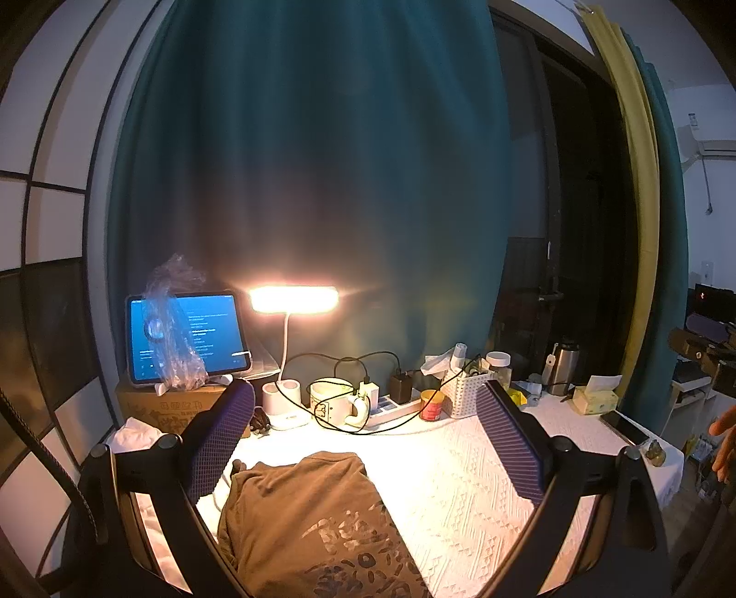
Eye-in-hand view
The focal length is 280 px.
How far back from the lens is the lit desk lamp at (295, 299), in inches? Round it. About 18 inches.
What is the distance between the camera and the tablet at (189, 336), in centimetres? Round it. Approximately 44 centimetres.
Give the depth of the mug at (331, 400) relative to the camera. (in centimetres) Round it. 57 centimetres, roughly.
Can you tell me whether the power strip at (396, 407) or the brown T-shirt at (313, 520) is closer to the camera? Should be the brown T-shirt.
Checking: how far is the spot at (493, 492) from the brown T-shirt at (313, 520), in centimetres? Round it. They're about 30 centimetres apart.
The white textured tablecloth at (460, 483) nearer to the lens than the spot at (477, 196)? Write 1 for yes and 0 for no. 1
